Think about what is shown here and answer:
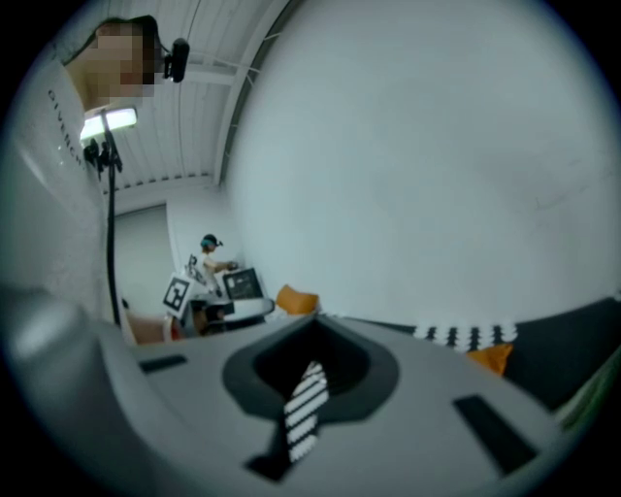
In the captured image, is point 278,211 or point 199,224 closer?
point 278,211

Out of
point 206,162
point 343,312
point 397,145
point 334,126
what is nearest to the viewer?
point 397,145

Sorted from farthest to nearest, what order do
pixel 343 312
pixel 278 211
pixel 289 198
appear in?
pixel 278 211 → pixel 289 198 → pixel 343 312

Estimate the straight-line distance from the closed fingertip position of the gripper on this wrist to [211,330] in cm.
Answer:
19.1

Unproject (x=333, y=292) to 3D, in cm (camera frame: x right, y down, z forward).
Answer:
(9.2, 24.5, 71.1)

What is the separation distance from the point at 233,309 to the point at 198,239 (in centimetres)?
258.0

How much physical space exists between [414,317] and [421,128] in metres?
0.580

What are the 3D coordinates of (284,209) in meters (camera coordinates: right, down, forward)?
(-0.193, -0.223, 0.908)

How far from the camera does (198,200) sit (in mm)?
2161

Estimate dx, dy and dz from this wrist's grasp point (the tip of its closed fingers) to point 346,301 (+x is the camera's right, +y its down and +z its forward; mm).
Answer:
(156, 215, 541)

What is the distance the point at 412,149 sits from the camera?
320 millimetres

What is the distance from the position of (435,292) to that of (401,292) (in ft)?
0.370

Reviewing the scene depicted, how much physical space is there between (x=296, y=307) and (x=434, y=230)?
753 millimetres

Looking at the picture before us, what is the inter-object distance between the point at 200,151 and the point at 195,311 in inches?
104.88

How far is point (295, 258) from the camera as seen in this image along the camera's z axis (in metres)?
0.930

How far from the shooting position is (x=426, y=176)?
0.316 m

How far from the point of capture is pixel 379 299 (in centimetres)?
51.1

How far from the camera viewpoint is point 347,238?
58.0 cm

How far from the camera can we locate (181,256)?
1839 mm

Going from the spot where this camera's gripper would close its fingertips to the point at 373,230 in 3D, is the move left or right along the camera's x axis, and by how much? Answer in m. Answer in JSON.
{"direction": "right", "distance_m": 0.209}

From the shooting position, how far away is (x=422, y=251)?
0.370 metres

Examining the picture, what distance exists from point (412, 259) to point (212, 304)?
1.651 feet

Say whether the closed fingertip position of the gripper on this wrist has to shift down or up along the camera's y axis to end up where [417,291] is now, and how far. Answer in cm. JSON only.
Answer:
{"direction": "down", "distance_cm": 9.8}

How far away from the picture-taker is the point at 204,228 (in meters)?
2.113

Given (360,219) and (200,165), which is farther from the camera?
(200,165)

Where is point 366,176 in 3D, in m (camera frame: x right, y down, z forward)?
(0.174, -0.231, 0.456)

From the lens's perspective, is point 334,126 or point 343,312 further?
point 343,312
